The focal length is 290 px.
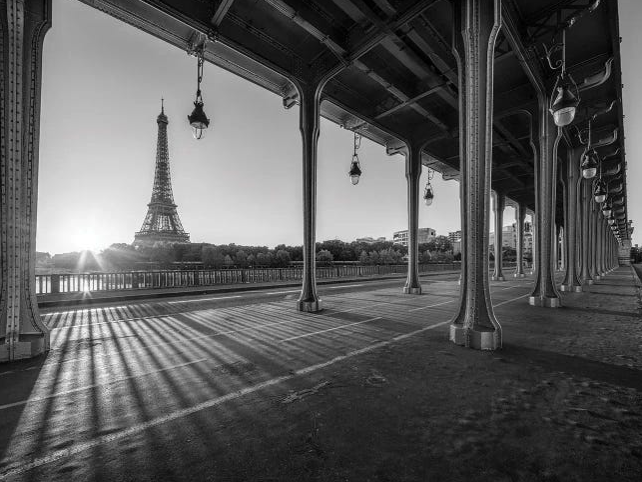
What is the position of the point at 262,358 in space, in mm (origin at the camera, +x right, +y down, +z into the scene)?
(-914, 1802, 4364)

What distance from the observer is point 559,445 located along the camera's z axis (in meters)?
2.35

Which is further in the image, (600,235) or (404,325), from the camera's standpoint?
(600,235)

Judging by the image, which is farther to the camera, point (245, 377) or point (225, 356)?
point (225, 356)

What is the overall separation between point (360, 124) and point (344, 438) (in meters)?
11.7

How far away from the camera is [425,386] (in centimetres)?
341

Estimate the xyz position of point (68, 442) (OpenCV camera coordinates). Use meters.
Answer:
(-2.08, 1.66, 2.27)

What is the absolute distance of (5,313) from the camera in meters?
4.20

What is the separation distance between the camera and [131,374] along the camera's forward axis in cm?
369

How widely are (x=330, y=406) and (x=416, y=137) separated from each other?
13032 mm

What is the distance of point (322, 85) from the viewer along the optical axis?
8982 mm

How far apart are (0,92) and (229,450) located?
238 inches

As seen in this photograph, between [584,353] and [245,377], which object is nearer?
[245,377]

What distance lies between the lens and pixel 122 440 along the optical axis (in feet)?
7.52

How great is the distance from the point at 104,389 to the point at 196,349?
63.2 inches

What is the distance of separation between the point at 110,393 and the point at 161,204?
202 ft

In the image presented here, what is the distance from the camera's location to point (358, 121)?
39.3ft

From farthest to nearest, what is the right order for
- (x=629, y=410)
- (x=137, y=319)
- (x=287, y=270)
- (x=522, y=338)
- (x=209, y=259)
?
(x=209, y=259) → (x=287, y=270) → (x=137, y=319) → (x=522, y=338) → (x=629, y=410)

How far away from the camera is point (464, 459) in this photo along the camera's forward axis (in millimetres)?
2141

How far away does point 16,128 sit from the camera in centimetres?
429

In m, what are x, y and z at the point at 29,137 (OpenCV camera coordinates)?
(-4.64, -1.64, 4.42)

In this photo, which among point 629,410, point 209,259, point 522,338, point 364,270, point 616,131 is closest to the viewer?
point 629,410

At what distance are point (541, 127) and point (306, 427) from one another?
38.0 ft
